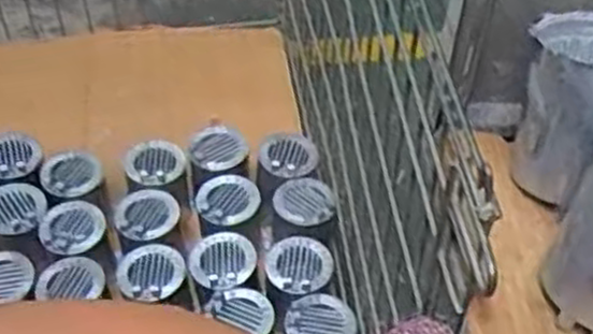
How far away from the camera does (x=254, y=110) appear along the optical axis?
1.46m

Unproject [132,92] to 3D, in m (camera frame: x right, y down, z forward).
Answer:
(-0.283, -0.128, 1.462)

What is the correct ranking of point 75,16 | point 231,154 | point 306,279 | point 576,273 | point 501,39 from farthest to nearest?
point 75,16 → point 231,154 → point 306,279 → point 501,39 → point 576,273

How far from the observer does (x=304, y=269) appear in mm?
1082

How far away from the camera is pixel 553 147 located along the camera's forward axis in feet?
1.95

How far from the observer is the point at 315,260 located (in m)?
1.09

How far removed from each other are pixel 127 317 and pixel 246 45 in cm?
115.1

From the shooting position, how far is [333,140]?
1172 millimetres

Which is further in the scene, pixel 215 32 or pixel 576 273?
pixel 215 32

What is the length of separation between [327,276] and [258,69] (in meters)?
0.51

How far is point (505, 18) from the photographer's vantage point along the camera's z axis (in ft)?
2.04

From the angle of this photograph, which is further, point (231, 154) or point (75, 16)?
point (75, 16)

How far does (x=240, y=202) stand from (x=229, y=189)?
1.12 inches

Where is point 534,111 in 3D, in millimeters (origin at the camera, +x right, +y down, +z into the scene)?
(165, -39, 585)

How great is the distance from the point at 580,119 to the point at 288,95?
91.4cm

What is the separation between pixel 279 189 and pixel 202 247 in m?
0.14

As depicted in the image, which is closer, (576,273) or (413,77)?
(576,273)

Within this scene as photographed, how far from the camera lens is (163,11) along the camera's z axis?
2.07 m

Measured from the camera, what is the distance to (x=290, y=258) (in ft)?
3.58

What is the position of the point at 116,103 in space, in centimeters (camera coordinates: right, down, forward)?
(-31.1, -10.9, 146.6)

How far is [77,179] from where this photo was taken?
3.781 feet

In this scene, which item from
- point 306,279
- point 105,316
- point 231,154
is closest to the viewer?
point 105,316

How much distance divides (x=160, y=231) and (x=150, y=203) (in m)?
0.04
